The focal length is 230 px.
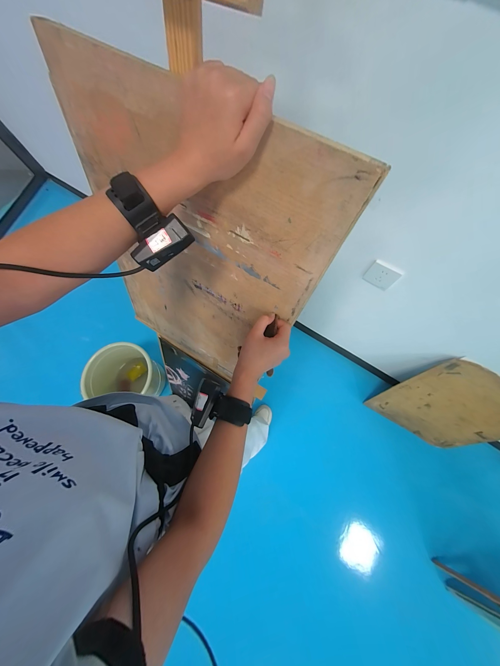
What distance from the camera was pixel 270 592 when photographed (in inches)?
37.23

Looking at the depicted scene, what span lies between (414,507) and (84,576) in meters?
1.80

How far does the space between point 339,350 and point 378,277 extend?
0.69 m

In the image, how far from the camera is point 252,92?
0.20 metres

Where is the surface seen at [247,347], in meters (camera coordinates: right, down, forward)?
(-0.004, 0.023, 0.373)

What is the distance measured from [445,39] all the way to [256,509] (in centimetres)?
185.7

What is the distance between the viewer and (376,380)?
132.5 cm

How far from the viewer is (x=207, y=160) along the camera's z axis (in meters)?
0.23

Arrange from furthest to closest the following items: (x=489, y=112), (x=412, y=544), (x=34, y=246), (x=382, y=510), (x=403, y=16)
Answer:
(x=382, y=510)
(x=412, y=544)
(x=489, y=112)
(x=403, y=16)
(x=34, y=246)

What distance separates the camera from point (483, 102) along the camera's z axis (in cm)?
34.6

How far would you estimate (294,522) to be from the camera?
127.2 centimetres

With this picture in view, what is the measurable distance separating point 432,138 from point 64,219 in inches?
23.86

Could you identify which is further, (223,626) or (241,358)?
(223,626)

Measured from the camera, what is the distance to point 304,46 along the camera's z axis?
15.98 inches

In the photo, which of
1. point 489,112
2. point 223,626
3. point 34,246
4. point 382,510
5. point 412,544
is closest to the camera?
point 34,246

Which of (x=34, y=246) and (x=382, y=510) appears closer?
(x=34, y=246)

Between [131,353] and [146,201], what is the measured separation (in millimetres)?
1199

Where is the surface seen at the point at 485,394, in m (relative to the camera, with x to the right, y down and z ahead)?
(0.869, 0.228, 0.832)

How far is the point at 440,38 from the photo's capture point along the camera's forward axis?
1.043ft

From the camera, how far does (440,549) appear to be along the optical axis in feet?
3.64

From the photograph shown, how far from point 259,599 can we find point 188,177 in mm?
1464

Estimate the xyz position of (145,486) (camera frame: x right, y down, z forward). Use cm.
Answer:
(-12.8, 18.7, 27.5)

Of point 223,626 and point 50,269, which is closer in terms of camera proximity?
point 50,269
